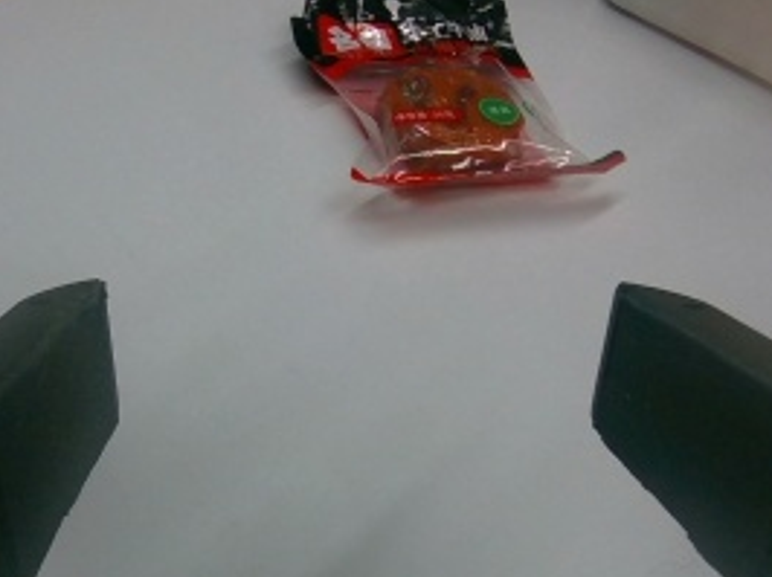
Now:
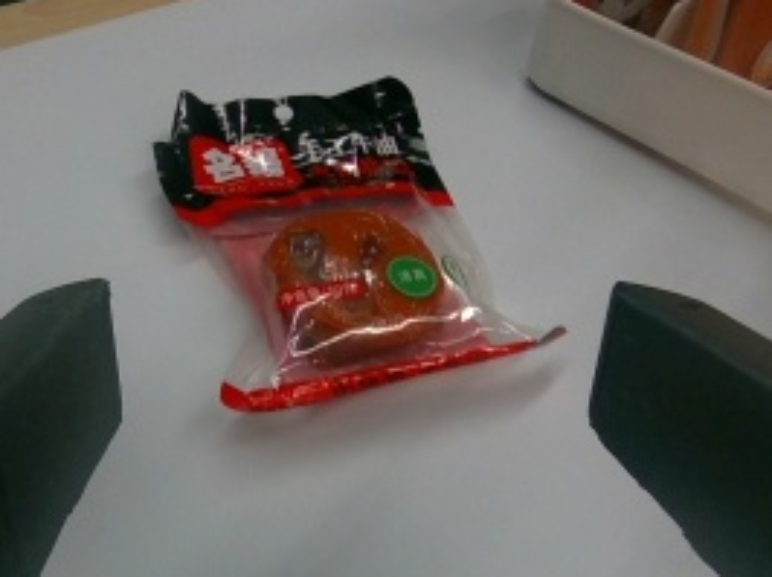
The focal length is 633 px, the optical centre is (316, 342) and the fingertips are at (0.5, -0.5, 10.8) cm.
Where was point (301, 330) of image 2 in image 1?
[411, 139]
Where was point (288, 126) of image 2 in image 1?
[396, 13]
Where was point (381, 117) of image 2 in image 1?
[473, 9]
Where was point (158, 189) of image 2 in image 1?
[296, 53]
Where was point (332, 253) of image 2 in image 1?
[435, 93]
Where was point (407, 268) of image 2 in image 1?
[495, 105]
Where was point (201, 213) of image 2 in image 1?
[330, 68]
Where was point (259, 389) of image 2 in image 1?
[378, 177]
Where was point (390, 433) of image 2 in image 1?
[476, 225]
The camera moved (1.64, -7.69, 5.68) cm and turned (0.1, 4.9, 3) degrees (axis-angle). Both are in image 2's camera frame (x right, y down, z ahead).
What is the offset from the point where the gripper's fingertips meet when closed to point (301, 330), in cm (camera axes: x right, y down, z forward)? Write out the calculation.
In image 1: (411, 139)
Lens distortion: small
With the camera's turn undone = (411, 139) rotated by (-0.1, -4.9, -3) degrees = (346, 139)
Shift in y = 139 - 330 = -191 px
Pixels from centre = 139 - 342 = -203 px
Depth = (focal length * move down - pixels from centre * move ahead) / shift = (633 * (-7.69) - (-203) * 5.68) / (-191) = (-4867.77 - (-1153.04)) / (-191) = -3714.73 / (-191) = 19.4 cm
Right of the camera = (x - centre x) * depth / focal length = (301 - 316) * 19.4 / 633 = -0.5 cm
Down from the camera = (y - centre y) * depth / focal length = (330 - 342) * 19.4 / 633 = -0.4 cm
Offset = (right, down, depth) - fingertips = (-0.5, -0.4, 19.4) - (0.5, -0.5, 10.8) = (-1.0, 0.1, 8.6) cm
Is that point where the fingertips would close? no
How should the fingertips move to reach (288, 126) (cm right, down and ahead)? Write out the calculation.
In image 1: (396, 13)
Lens distortion: small
With the camera's turn undone = (396, 13) rotated by (-0.1, -4.9, -3) degrees = (324, 14)
Shift in y = 14 - 126 = -112 px
Pixels from centre = 14 - 342 = -328 px
Depth = (focal length * move down - pixels from centre * move ahead) / shift = (633 * (-7.69) - (-328) * 5.68) / (-112) = (-4867.77 - (-1863.04)) / (-112) = -3004.73 / (-112) = 26.8 cm
Right of the camera = (x - centre x) * depth / focal length = (288 - 316) * 26.8 / 633 = -1.2 cm
Down from the camera = (y - centre y) * depth / focal length = (126 - 342) * 26.8 / 633 = -9.1 cm
Offset = (right, down, depth) - fingertips = (-1.2, -9.1, 26.8) - (0.5, -0.5, 10.8) = (-1.7, -8.6, 16.0) cm
Is that point where the fingertips would close? no
